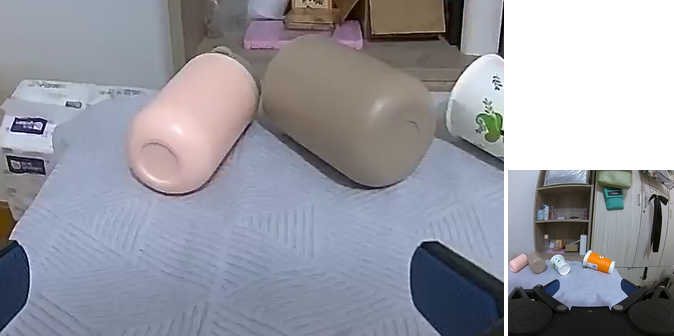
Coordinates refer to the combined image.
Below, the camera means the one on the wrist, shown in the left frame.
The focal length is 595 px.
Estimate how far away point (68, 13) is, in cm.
121.0
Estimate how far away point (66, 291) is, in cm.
29.1
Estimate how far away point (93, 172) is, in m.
0.406
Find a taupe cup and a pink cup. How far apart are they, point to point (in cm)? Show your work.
Taupe cup: pixel (351, 110), depth ≈ 34.6 cm
Pink cup: pixel (191, 122), depth ≈ 35.5 cm
Difference in the image plane ≈ 9.5 cm
Depth difference = 35.5 - 34.6 = 0.9 cm
Total distance = √(difference in the image plane² + depth difference²) = √(9.5² + 0.9²) = 9.5 cm
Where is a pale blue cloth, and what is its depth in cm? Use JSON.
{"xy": [287, 269], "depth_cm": 30.0}
